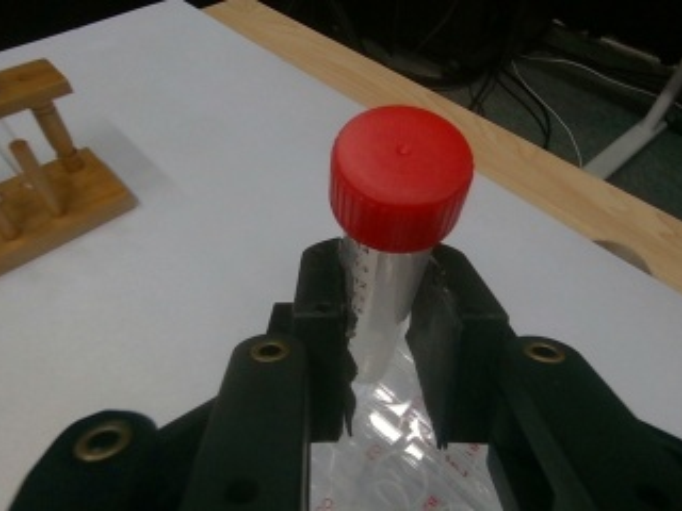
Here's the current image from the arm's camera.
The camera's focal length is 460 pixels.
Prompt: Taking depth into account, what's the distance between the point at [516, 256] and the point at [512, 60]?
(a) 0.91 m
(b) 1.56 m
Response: (b)

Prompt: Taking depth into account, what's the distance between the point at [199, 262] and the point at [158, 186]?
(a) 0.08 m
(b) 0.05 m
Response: (a)

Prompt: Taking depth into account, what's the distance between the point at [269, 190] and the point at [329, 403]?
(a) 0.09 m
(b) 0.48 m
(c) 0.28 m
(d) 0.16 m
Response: (c)

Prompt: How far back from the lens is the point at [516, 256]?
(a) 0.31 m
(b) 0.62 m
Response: (a)

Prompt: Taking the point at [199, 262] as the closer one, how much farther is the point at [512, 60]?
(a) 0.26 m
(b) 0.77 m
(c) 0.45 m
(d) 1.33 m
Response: (d)

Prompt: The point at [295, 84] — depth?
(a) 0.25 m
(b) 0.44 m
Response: (b)

